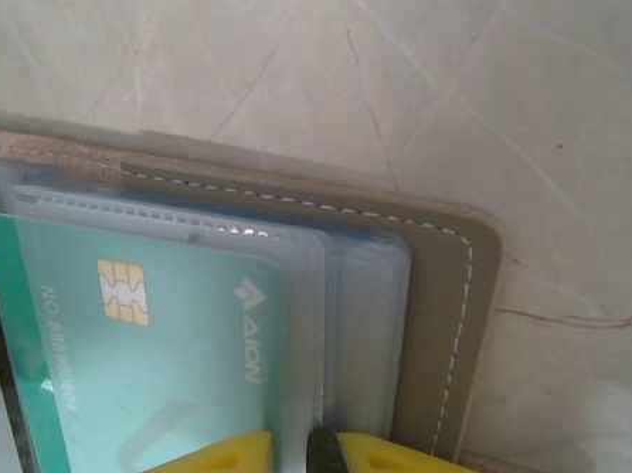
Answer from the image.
What's the z-distance of the card holder at column 432, row 319 from the camera? -> About 8.0 centimeters.
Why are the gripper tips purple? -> The gripper tips are yellow, not purple.
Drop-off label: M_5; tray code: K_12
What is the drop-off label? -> M_5
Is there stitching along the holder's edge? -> Yes, there is.
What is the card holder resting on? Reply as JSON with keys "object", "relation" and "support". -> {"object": "card holder", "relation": "on", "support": "marbled surface"}
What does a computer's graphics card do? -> It processes and renders images for the display.
